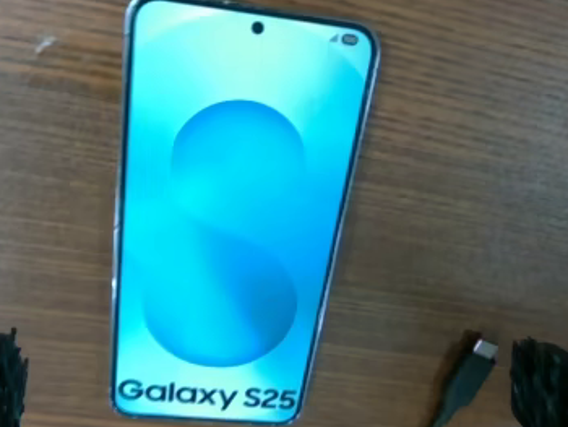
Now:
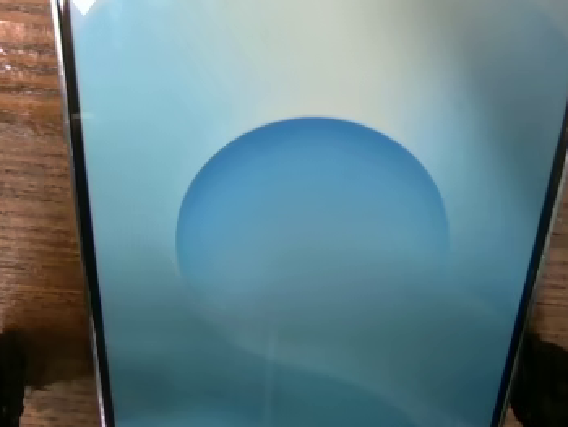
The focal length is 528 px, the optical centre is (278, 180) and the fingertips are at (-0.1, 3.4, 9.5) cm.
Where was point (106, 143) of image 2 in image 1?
[142, 104]
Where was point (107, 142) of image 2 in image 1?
[143, 103]
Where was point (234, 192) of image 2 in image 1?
[203, 135]
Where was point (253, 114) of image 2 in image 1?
[217, 96]
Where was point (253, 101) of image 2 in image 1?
[218, 89]
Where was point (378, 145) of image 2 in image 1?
[275, 118]
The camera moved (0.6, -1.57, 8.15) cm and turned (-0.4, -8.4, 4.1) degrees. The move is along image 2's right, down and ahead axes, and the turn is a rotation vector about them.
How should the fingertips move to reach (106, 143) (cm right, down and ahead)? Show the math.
In image 1: (142, 104)
Lens distortion: small
Corrected for the turn = (142, 104) rotated by (0.4, 8.4, -4.1) degrees = (217, 109)
Disparity in x = 217 - 106 = 111 px
Pixels from centre = 217 - 278 = -61 px
Depth = (focal length · move right - pixels from centre · move ahead) / disparity = (528 · 0.6 - (-61) · 8.15) / 111 = (316.8 - (-497.15)) / 111 = 813.95 / 111 = 7.3 cm
Right of the camera = (x - centre x) · depth / focal length = (106 - 278) · 7.3 / 528 = -2.4 cm
Down from the camera = (y - centre y) · depth / focal length = (143 - 180) · 7.3 / 528 = -0.5 cm
Offset = (right, down, depth) - fingertips = (-2.4, -0.5, 7.3) - (-0.1, 3.4, 9.5) = (-2.3, -3.9, -2.2) cm
Between the fingers? no
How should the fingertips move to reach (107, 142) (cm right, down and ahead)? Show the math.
In image 1: (143, 103)
Lens distortion: small
Corrected for the turn = (143, 103) rotated by (0.4, 8.4, -4.1) degrees = (218, 108)
Disparity in x = 218 - 107 = 111 px
Pixels from centre = 218 - 278 = -60 px
Depth = (focal length · move right - pixels from centre · move ahead) / disparity = (528 · 0.6 - (-60) · 8.15) / 111 = (316.8 - (-489)) / 111 = 805.8 / 111 = 7.3 cm
Right of the camera = (x - centre x) · depth / focal length = (107 - 278) · 7.3 / 528 = -2.4 cm
Down from the camera = (y - centre y) · depth / focal length = (142 - 180) · 7.3 / 528 = -0.5 cm
Offset = (right, down, depth) - fingertips = (-2.4, -0.5, 7.3) - (-0.1, 3.4, 9.5) = (-2.3, -3.9, -2.2) cm
Between the fingers? no
